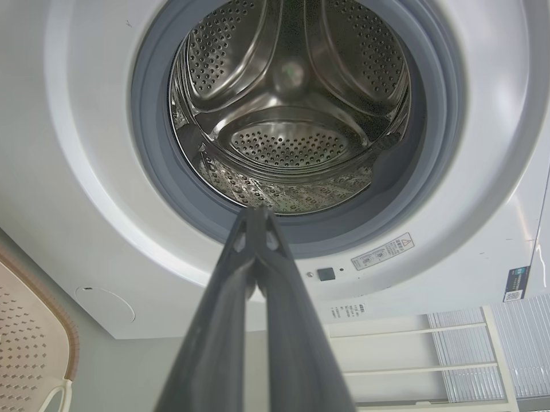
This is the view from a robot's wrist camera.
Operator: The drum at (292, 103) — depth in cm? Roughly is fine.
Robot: 65 centimetres
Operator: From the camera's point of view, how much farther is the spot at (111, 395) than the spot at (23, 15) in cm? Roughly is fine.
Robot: 32 centimetres
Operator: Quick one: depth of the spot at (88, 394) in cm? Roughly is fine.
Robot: 50 centimetres
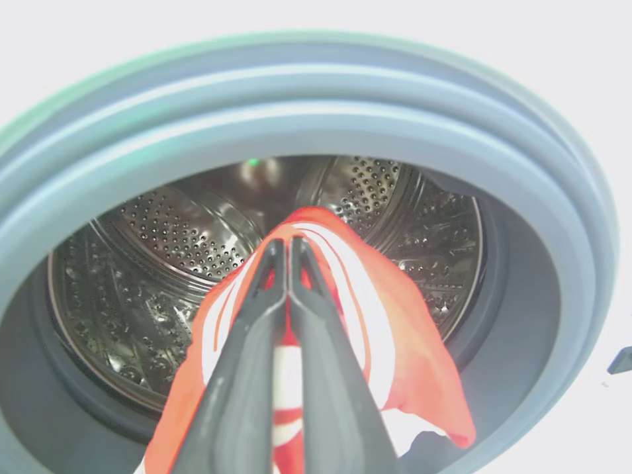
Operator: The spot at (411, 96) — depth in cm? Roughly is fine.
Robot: 11 centimetres
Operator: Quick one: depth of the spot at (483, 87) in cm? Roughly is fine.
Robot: 11 centimetres
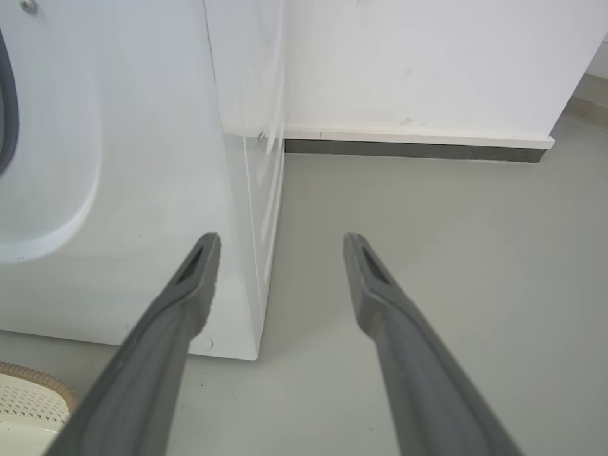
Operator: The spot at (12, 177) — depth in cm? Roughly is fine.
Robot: 24 centimetres
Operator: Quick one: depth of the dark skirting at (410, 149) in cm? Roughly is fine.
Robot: 84 centimetres
